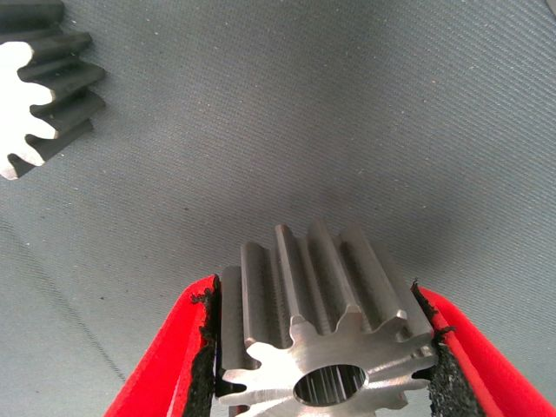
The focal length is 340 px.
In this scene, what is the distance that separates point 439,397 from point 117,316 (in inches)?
4.83

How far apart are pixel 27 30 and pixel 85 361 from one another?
0.466ft

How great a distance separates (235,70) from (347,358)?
7.6 cm

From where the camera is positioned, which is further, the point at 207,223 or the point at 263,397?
the point at 207,223

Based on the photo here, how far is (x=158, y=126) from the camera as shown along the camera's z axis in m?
0.098

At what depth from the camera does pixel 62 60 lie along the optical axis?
2.92 inches

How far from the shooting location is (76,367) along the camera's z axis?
0.158 m

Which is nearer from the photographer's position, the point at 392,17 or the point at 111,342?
the point at 392,17

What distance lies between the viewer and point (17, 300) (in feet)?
0.431

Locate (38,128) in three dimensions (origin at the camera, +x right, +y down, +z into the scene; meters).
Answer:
(-0.050, -0.017, 0.068)

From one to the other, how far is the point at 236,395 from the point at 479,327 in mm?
137

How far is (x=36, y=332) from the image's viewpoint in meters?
0.142

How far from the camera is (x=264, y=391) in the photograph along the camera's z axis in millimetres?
72

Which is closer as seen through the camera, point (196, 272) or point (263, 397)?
point (263, 397)

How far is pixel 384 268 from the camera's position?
0.081m

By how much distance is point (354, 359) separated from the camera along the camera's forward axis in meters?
0.070

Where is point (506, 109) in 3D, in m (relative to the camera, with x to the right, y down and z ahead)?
(0.067, -0.031, 0.101)
